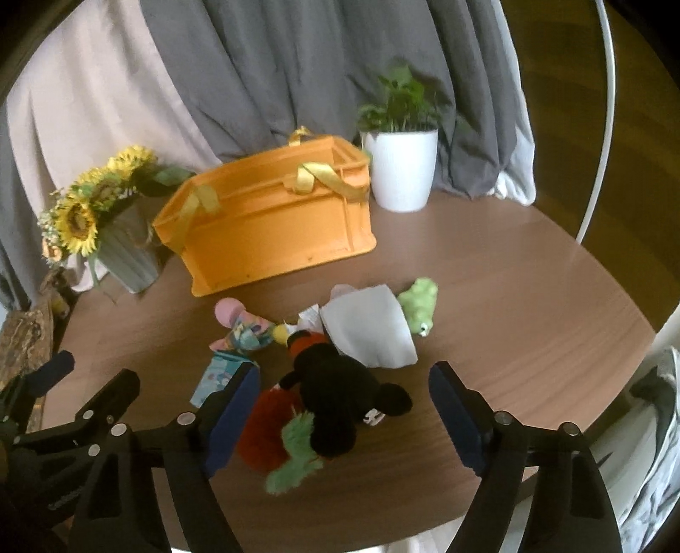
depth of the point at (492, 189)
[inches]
18.7 inches
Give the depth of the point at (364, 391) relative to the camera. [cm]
19.2 centimeters
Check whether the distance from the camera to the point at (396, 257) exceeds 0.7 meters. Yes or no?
no
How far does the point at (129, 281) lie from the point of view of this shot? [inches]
15.0 inches
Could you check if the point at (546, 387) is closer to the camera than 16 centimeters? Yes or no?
no
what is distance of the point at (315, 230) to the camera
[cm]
34.2 centimeters
